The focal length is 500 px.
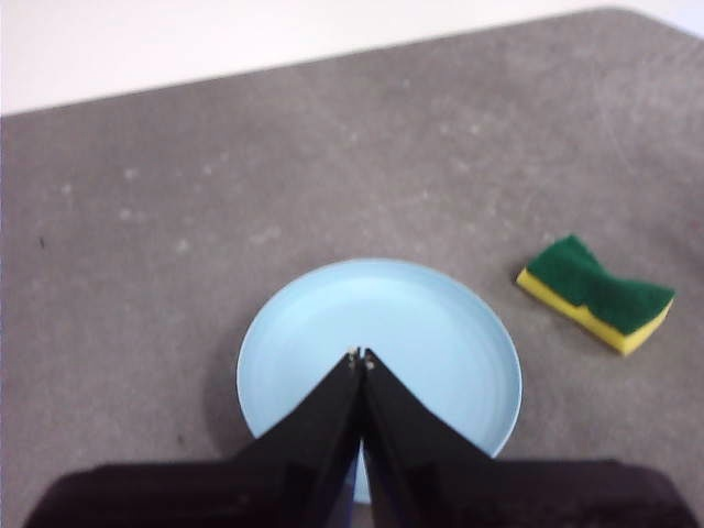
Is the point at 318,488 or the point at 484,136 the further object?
the point at 484,136

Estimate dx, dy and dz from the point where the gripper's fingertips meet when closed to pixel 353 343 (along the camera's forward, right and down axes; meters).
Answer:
(0.257, -0.005, 0.035)

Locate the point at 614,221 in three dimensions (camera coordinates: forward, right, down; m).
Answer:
(0.512, 0.259, -0.044)

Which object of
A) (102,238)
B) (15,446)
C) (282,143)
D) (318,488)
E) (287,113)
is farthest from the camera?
(287,113)

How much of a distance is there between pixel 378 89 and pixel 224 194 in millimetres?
296

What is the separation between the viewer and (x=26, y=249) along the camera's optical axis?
46.0 cm

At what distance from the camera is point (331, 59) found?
765mm

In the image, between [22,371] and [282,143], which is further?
[282,143]

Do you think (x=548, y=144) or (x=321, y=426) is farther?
(x=548, y=144)

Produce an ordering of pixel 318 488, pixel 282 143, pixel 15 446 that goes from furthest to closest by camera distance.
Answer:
pixel 282 143 > pixel 15 446 > pixel 318 488

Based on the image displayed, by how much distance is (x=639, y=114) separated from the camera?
670mm

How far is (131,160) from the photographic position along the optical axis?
22.22 inches

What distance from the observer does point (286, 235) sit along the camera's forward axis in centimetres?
48.3

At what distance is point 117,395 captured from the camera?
35.7 cm

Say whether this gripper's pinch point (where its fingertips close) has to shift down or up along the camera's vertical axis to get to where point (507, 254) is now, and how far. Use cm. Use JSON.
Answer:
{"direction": "up", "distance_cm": 3.6}

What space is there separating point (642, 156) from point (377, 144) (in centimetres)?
31.6

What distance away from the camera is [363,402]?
0.359ft

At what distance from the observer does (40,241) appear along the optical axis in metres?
0.468

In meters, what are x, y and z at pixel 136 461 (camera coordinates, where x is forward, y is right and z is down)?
(0.325, -0.144, 0.127)

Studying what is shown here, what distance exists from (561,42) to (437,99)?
0.312 metres

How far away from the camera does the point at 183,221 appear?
49.3 cm

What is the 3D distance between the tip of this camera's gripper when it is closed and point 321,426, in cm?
4.4

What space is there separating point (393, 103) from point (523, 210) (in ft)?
0.830

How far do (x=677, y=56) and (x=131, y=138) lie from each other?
837 mm

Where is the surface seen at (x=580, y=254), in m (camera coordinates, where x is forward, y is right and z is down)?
(0.422, 0.185, -0.008)

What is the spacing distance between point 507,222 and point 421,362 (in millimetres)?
201

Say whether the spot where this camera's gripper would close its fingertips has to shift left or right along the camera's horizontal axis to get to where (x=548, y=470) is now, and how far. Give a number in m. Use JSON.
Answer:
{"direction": "right", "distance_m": 0.021}
